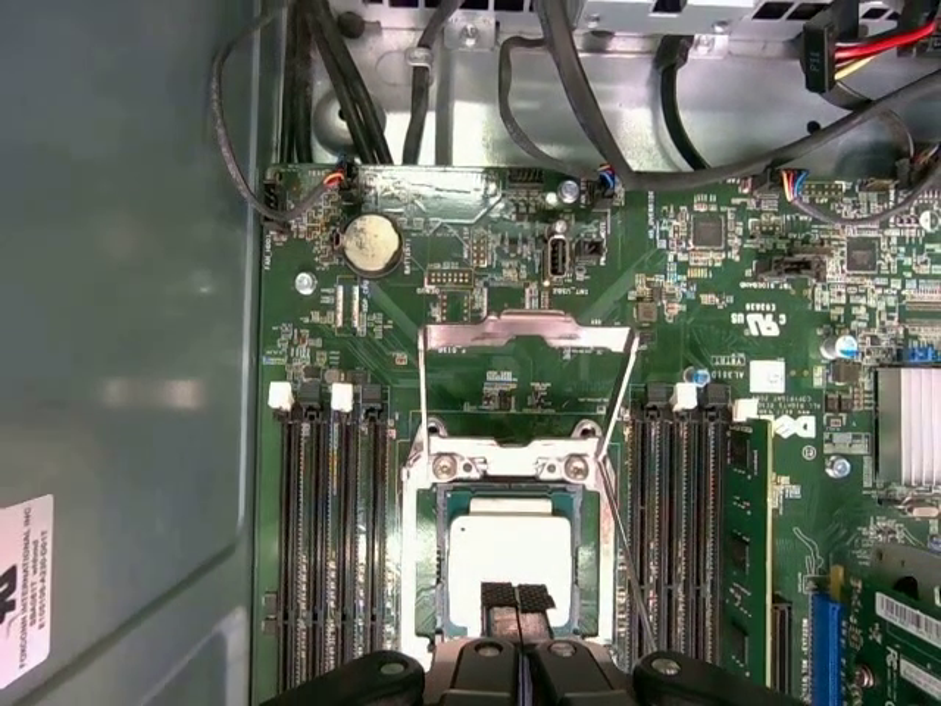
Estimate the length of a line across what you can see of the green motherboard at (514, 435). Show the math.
Real span ~ 23.3 cm
Opposite edges: (259, 434), (926, 437)
Apparent span = sqrt((926 - 259)**2 + (437 - 434)**2) = 667 px
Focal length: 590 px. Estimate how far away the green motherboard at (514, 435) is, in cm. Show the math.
Depth = focal length * real span / apparent span = 590 * 23.3 / 667 = 20.6 cm
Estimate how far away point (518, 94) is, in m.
0.228
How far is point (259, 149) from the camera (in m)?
0.207
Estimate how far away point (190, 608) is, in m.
0.163
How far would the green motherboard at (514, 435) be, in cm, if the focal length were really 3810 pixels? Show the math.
Depth = focal length * real span / apparent span = 3810 * 23.3 / 667 = 133.1 cm
